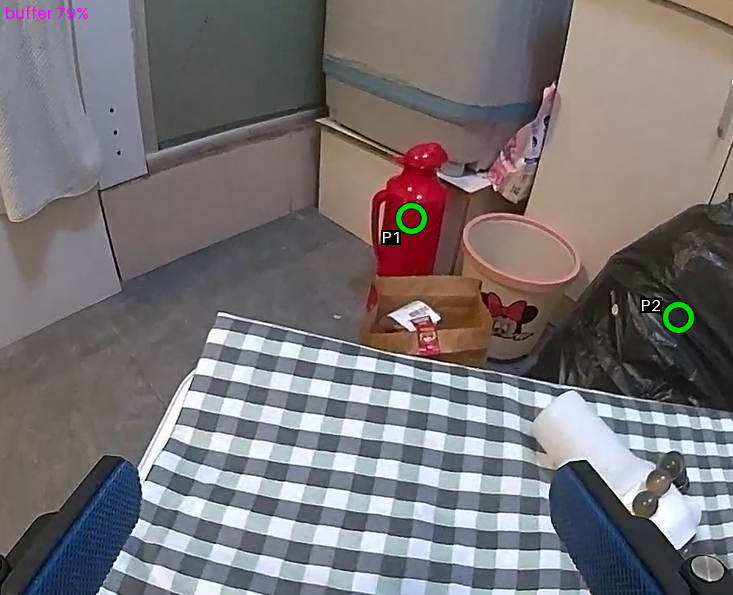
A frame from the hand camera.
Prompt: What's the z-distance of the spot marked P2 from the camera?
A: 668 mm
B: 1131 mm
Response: A

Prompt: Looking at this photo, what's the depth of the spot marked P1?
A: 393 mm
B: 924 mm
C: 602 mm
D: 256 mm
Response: B

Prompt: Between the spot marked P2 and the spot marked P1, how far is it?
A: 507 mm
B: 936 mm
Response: A

